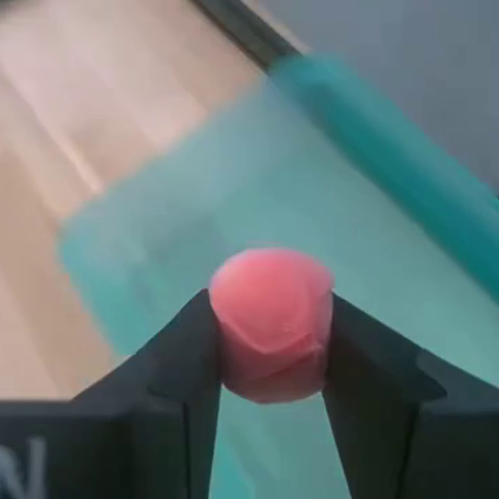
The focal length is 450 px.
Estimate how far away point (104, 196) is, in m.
0.32
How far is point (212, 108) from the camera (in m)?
0.33
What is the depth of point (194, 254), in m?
0.29
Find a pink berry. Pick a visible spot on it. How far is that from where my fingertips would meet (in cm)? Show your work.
Where the fingertips would meet: pixel (270, 327), depth: about 10.9 cm
Pink berry: pixel (269, 322), depth: about 8.8 cm
Ahead = object depth - fingertip depth = 8.8 - 10.9 = -2.1 cm
Right of the fingertips: about -0.2 cm
Down from the fingertips: about -0.5 cm
Distance = sqrt(ahead^2 + right^2 + down^2) = sqrt((-2.1)^2 + (-0.2)^2 + (-0.5)^2) = 2.2 cm
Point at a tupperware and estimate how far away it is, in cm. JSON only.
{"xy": [406, 264], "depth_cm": 26.4}
